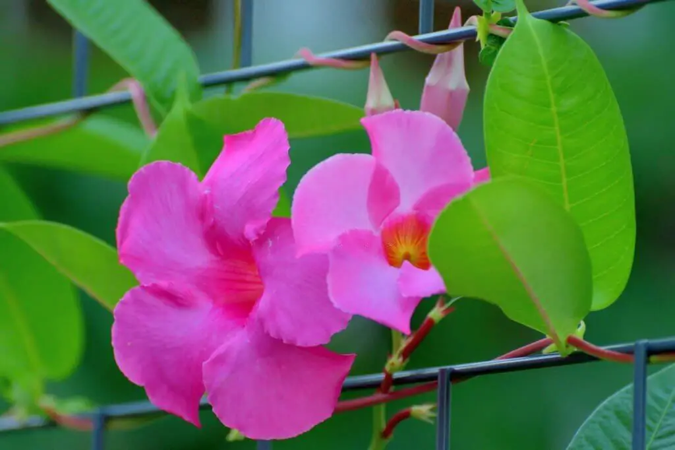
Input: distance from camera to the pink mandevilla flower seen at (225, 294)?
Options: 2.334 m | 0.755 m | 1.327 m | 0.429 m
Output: 0.429 m
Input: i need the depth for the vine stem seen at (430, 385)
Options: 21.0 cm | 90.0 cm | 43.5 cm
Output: 43.5 cm
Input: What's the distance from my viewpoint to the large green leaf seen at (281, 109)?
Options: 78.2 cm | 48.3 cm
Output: 48.3 cm
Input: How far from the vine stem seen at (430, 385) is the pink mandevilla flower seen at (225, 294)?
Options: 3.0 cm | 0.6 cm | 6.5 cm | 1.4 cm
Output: 6.5 cm
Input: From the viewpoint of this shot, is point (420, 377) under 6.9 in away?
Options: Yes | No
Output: No
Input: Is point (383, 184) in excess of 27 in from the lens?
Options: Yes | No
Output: No
